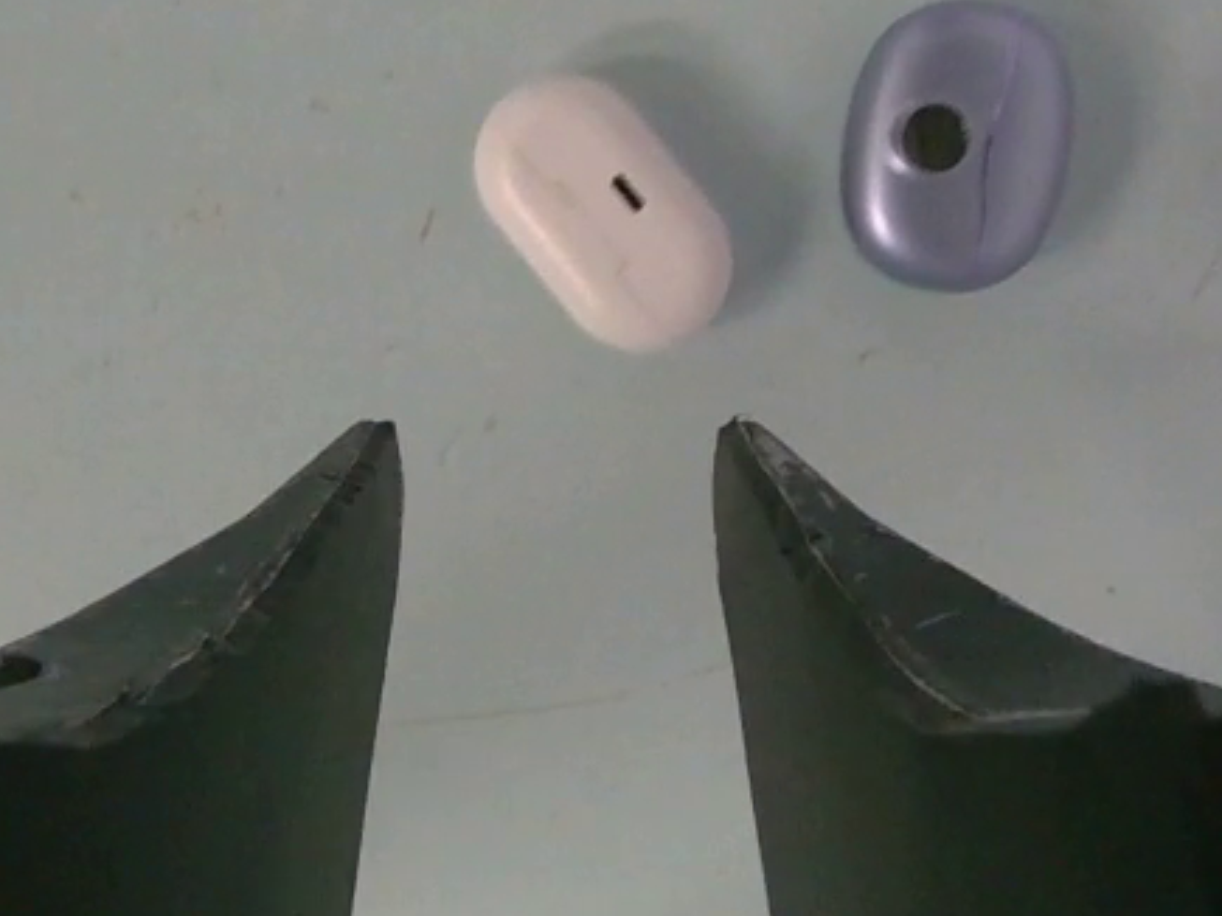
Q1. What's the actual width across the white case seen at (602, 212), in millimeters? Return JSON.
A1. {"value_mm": 40}

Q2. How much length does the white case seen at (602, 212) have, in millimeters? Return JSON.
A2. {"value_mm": 67}

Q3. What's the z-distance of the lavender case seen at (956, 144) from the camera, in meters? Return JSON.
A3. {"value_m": 0.258}

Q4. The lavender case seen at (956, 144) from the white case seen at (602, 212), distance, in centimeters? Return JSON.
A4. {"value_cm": 7.7}

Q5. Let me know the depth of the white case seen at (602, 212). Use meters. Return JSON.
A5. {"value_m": 0.262}

